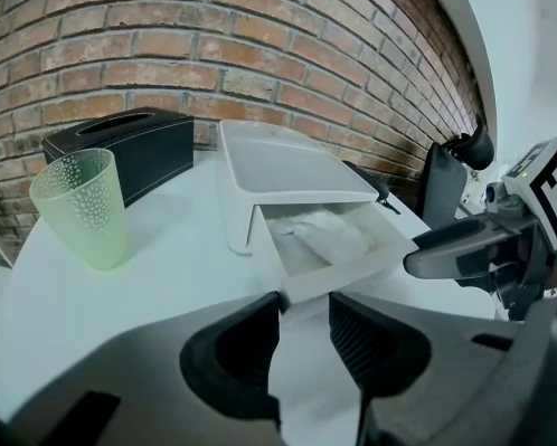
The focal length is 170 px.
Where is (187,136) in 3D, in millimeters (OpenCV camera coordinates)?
(-152, -137, 242)

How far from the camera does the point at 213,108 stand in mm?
300

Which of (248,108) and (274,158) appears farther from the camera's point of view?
(248,108)

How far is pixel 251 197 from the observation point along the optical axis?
5.38 inches

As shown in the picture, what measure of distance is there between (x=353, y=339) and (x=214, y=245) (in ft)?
0.54

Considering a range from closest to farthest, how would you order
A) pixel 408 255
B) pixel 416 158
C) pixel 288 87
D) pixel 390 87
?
1. pixel 408 255
2. pixel 288 87
3. pixel 390 87
4. pixel 416 158

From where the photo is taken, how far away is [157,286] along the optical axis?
0.457 ft

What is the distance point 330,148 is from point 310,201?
15.06 inches

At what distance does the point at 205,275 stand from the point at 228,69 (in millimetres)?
362

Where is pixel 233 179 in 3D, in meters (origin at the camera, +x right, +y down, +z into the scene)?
(-0.041, -0.039, 0.147)

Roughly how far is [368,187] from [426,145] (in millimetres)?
763

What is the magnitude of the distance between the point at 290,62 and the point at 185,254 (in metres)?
0.40

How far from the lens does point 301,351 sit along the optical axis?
128 mm

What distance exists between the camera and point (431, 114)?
454 mm

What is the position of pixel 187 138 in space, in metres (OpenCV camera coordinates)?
(-0.152, -0.135, 0.243)

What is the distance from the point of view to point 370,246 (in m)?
0.16

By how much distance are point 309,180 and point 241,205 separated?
0.08 metres

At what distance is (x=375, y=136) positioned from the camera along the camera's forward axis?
471 millimetres

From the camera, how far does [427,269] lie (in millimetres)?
116

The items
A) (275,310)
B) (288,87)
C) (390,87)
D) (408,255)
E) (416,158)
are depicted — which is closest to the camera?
(275,310)

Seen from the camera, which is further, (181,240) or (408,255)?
(181,240)

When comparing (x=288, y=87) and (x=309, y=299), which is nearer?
(x=309, y=299)

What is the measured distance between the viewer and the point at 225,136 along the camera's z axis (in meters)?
0.22
